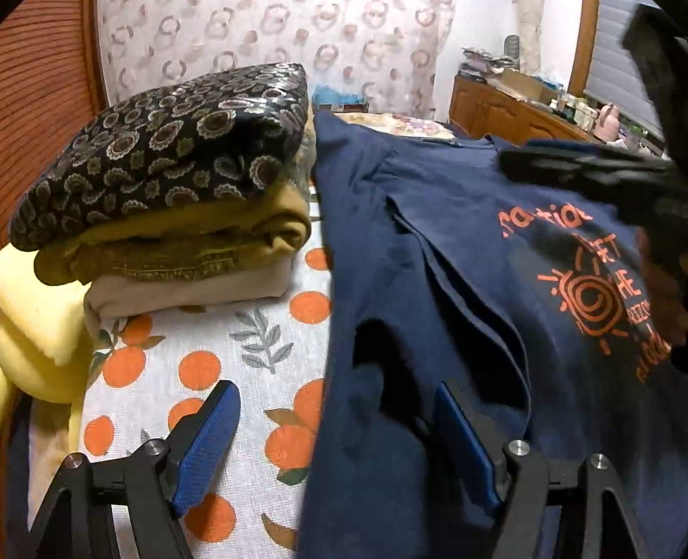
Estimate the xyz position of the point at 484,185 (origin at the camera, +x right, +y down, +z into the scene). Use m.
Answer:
(0.125, -0.087, 0.252)

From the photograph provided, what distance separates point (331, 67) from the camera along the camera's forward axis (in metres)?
1.574

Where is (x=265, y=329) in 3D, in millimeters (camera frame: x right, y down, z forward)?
(-36, 23, 139)

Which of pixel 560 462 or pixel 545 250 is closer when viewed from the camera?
pixel 560 462

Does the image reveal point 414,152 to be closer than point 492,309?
No

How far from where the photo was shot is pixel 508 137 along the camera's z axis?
4.939ft

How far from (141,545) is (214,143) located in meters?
0.126

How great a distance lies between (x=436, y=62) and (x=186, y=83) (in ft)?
6.870

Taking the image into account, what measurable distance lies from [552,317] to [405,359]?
9.5cm

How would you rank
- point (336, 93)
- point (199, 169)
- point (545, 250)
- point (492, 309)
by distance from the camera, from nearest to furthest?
point (199, 169) → point (492, 309) → point (545, 250) → point (336, 93)

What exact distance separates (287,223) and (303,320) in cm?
4.5

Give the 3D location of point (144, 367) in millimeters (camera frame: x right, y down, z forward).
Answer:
(-93, 39, 119)

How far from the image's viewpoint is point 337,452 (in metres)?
0.097

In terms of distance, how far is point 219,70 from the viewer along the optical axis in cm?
140.2

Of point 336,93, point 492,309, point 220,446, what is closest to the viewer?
point 220,446

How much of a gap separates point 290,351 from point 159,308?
0.074m

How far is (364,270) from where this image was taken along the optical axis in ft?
0.509

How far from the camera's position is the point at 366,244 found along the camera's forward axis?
0.170 meters

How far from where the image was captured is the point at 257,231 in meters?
0.135

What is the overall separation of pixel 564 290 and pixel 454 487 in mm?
142

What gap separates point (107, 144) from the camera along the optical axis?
9.8cm

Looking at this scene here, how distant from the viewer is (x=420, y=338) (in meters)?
0.128

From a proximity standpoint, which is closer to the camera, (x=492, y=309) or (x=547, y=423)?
(x=547, y=423)
